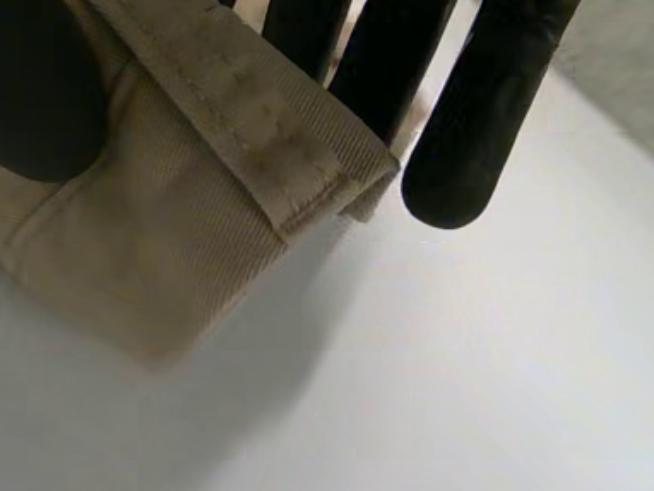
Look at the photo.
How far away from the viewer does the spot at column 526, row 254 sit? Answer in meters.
0.467 m.
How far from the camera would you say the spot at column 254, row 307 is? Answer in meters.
0.342 m.
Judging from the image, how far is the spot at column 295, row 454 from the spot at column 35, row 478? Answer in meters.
0.120 m.
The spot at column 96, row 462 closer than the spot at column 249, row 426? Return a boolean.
True
